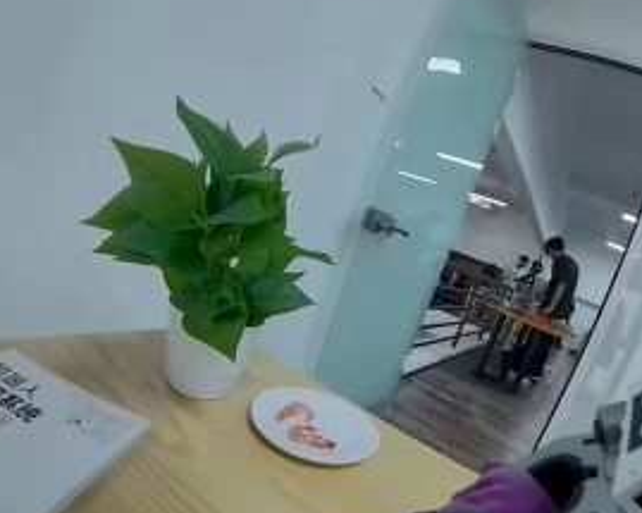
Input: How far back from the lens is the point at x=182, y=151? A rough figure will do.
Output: The point at x=182, y=151 lies at roughly 78 cm from the camera.
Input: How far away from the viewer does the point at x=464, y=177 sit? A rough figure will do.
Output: The image puts the point at x=464, y=177 at a depth of 167 cm.
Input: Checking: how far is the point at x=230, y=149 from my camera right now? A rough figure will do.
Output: The camera sees the point at x=230, y=149 at a depth of 32 cm.
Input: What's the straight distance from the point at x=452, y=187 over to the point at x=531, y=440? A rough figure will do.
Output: The estimated distance from the point at x=531, y=440 to the point at x=452, y=187 is 190 cm.
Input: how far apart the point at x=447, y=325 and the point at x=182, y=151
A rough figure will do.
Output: Between the point at x=447, y=325 and the point at x=182, y=151, the distance is 327 cm.
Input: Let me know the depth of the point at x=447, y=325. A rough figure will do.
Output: The camera sees the point at x=447, y=325 at a depth of 350 cm.
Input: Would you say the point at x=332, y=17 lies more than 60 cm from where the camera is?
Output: yes
